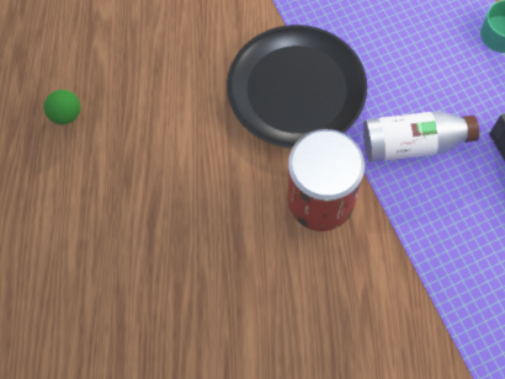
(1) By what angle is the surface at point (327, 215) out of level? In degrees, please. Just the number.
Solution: 90
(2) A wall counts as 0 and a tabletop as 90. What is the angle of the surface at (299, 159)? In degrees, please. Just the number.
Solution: 89
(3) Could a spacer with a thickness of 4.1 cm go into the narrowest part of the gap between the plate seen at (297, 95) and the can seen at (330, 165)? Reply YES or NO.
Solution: NO
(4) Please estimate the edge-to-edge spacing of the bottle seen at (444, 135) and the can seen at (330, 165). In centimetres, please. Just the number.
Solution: 2.8
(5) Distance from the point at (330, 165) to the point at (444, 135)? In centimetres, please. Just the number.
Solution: 15.6
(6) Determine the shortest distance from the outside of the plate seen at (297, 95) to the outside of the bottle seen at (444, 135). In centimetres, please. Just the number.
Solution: 1.1
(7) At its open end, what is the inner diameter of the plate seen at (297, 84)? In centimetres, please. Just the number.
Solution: 15.5
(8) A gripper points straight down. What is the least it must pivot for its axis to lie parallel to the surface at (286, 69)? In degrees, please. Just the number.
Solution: 90
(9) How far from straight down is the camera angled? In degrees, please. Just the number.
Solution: 20
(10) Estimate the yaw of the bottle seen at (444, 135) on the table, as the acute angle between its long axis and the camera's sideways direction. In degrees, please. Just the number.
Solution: 7
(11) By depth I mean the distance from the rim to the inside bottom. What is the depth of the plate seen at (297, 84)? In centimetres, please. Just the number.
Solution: 1.0
